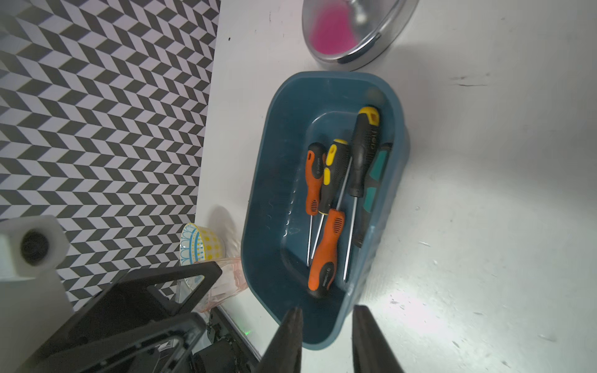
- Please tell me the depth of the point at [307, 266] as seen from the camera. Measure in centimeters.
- The depth is 28.1cm.
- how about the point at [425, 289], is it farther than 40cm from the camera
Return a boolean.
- false
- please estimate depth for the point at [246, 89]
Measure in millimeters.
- Maybe 375mm.
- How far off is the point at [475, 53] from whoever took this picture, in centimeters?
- That's 17.4cm.
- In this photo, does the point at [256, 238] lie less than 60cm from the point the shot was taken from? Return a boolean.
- true
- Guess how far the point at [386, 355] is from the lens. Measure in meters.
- The point at [386, 355] sits about 0.063m away.
